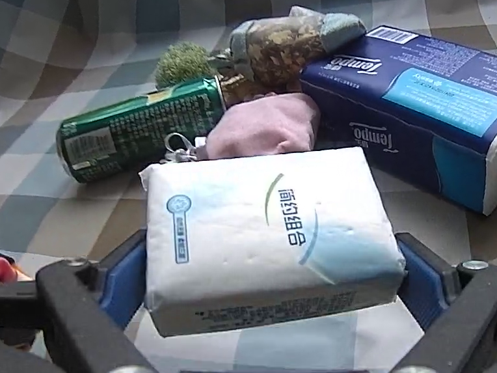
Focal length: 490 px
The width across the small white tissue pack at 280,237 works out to 2.4 inches.
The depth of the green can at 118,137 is 14.7 inches.
